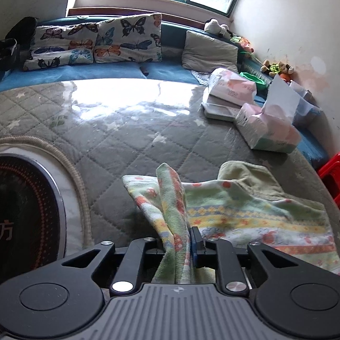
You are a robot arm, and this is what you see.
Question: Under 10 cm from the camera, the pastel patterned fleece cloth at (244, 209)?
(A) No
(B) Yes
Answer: A

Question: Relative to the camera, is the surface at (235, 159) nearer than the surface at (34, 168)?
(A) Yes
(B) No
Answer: B

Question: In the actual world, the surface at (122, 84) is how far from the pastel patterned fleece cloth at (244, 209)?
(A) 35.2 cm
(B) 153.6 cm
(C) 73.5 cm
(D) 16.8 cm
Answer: A

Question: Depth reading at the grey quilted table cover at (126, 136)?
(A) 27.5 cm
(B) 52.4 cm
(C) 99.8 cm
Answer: A

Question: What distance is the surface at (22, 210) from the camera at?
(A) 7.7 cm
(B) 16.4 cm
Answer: B

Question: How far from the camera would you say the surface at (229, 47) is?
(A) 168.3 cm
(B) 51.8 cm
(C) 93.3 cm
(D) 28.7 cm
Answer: A

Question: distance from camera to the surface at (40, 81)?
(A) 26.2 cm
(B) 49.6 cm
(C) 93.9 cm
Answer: C

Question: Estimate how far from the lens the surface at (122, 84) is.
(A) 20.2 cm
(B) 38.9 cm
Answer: B

